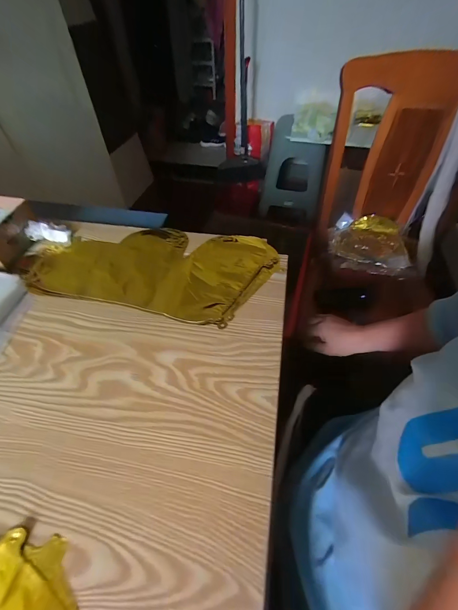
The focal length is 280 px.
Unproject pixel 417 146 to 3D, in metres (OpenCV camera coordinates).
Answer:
(0.576, -0.486, 0.870)

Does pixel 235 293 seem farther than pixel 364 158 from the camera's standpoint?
No

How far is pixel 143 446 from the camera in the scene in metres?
0.329

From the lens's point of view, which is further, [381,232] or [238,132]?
[238,132]

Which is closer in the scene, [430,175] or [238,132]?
[430,175]

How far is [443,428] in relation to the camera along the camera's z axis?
0.641 ft

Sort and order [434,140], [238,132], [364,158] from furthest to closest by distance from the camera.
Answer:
[238,132] → [364,158] → [434,140]

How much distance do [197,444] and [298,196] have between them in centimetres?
209.2

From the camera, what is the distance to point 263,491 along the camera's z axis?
0.298 metres

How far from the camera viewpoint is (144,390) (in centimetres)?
37.2

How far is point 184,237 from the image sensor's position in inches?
22.65

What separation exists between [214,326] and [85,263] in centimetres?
27.8

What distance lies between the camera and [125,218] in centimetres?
65.1

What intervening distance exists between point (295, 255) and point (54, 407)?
1.192 meters

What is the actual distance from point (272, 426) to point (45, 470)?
0.260 m

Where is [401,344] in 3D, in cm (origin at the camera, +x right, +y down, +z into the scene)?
(29.6, 6.8, 48.9)

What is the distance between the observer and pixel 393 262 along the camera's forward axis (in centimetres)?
92.5

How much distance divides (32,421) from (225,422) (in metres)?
0.238

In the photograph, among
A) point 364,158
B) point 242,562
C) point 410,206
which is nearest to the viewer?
point 242,562

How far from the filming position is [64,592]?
0.255 metres

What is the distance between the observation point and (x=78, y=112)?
4.047 feet

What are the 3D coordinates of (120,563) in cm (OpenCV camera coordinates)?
(-10.2, 24.2, 26.6)

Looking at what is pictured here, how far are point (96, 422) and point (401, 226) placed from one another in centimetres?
105.8
